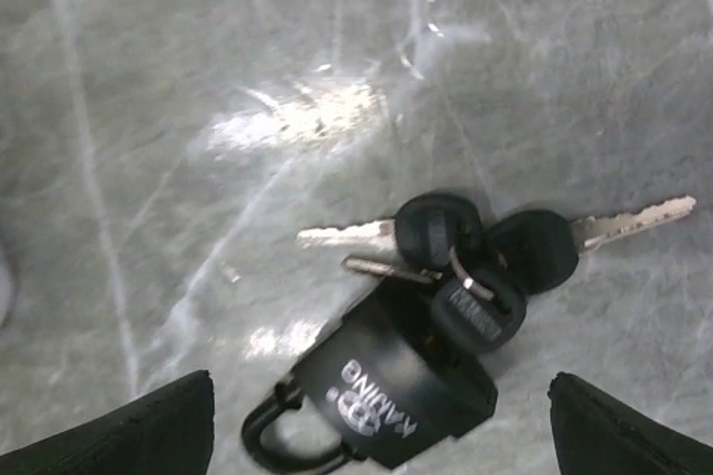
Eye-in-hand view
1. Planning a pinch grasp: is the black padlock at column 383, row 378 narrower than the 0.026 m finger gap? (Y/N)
N
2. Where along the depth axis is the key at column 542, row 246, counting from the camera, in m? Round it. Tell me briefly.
Looks like 0.18 m.
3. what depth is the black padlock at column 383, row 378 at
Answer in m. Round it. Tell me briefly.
Depth: 0.19 m.
